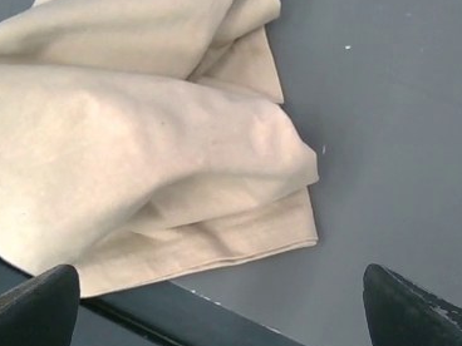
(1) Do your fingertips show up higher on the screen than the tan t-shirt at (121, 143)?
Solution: no
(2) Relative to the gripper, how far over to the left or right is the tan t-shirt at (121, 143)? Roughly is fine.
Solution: 0.05 meters left
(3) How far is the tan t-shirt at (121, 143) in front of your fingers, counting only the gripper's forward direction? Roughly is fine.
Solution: 0.11 meters
